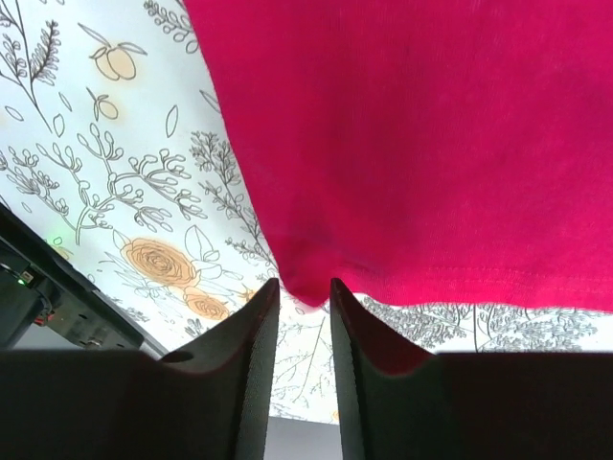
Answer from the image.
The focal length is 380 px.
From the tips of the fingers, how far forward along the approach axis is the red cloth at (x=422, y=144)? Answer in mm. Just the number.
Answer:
10
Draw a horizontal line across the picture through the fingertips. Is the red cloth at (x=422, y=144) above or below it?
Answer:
Above
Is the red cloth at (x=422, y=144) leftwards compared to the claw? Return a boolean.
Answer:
False
